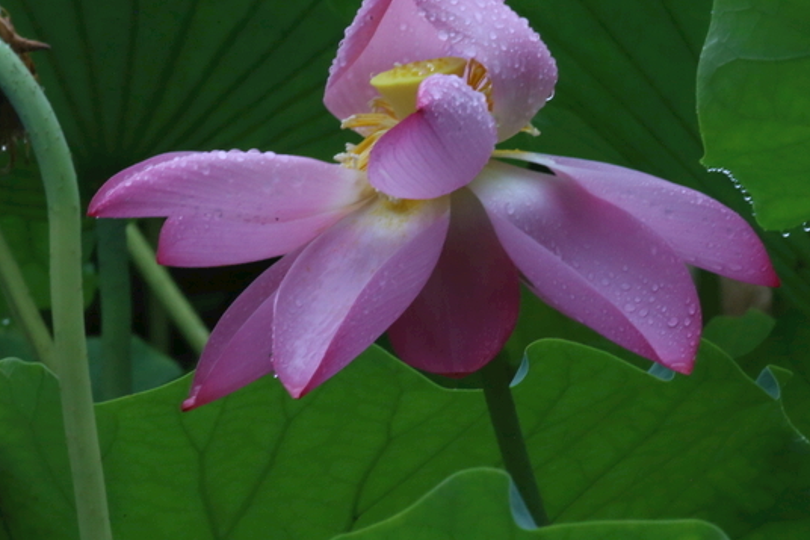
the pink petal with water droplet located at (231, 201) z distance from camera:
0.601 metres
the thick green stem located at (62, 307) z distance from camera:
0.682 metres
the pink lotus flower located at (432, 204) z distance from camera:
0.605 metres
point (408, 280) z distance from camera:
0.589 metres
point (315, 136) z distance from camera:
1.084 metres
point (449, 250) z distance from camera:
0.609 metres
